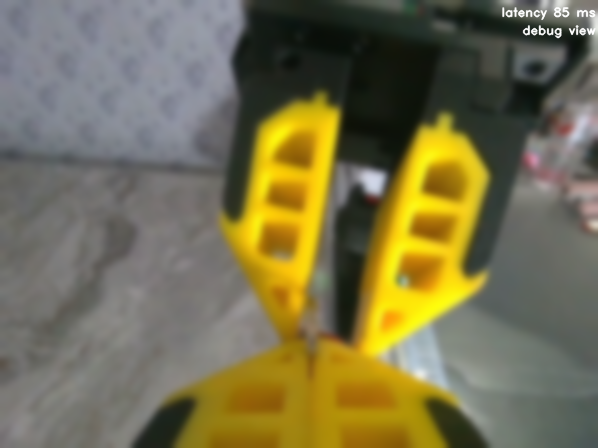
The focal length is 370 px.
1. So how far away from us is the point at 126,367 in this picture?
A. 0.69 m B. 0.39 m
B. 0.39 m
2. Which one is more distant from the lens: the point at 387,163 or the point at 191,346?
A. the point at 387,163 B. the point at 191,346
B. the point at 191,346
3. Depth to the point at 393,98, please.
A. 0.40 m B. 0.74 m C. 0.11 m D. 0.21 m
C. 0.11 m
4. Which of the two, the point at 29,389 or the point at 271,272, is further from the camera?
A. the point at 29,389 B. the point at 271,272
A. the point at 29,389
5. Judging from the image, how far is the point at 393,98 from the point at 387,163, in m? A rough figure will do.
0.03 m.
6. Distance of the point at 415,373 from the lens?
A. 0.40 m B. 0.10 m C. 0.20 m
A. 0.40 m
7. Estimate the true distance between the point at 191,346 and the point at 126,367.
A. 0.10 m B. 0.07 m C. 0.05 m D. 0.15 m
B. 0.07 m
